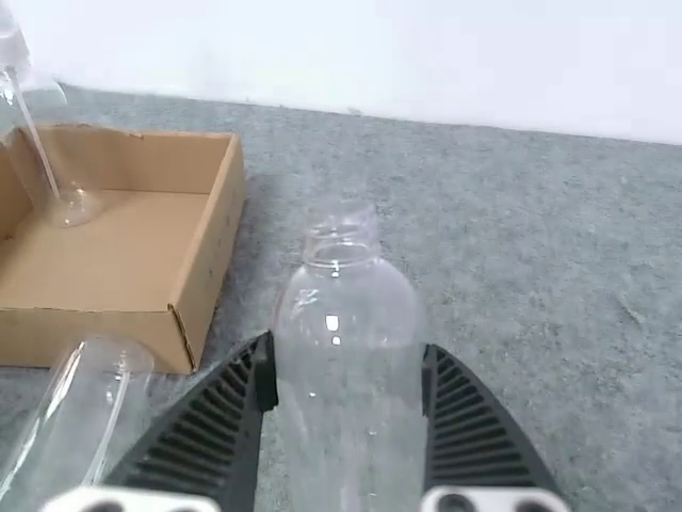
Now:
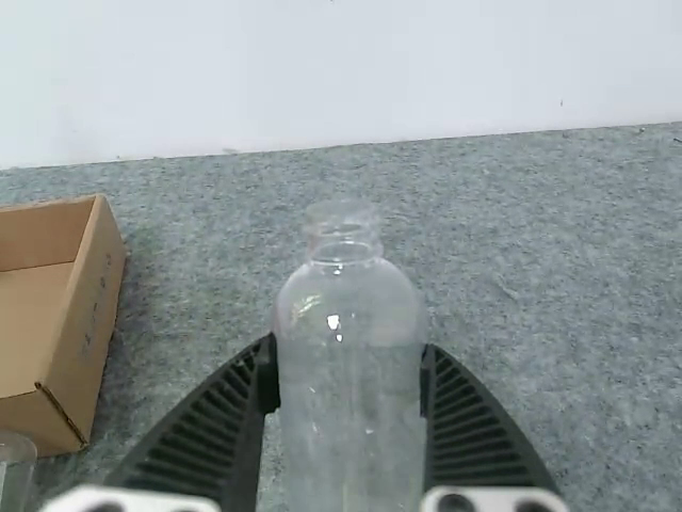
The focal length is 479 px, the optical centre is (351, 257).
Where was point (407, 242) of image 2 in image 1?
[526, 239]
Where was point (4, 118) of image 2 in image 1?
[151, 44]
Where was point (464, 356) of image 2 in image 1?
[574, 370]
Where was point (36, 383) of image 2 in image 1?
[169, 304]
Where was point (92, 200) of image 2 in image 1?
[228, 138]
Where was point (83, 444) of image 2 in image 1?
[193, 369]
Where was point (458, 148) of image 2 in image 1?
[596, 149]
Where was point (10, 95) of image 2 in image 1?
[161, 21]
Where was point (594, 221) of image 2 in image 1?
out of view
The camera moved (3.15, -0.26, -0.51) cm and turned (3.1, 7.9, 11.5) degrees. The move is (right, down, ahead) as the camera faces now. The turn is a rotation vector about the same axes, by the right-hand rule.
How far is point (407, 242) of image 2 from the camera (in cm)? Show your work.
In image 1: (526, 239)
Lens distortion: small
Corrected for the turn = (526, 239) rotated by (-3.1, -7.9, -11.5) degrees = (450, 238)
Shift in x = 450 - 407 = 43 px
Pixels from centre = 450 - 351 = 99 px
Depth = (focal length * move right - pixels from centre * move ahead) / shift = (479 * 3.15 - 99 * (-0.51)) / 43 = (1508.85 - (-50.49)) / 43 = 1559.34 / 43 = 36.3 cm
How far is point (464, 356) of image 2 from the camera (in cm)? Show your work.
In image 1: (574, 370)
Lens distortion: small
Corrected for the turn = (574, 370) rotated by (-3.1, -7.9, -11.5) degrees = (520, 352)
Shift in x = 520 - 464 = 56 px
Pixels from centre = 520 - 351 = 169 px
Depth = (focal length * move right - pixels from centre * move ahead) / shift = (479 * 3.15 - 169 * (-0.51)) / 56 = (1508.85 - (-86.19)) / 56 = 1595.04 / 56 = 28.5 cm
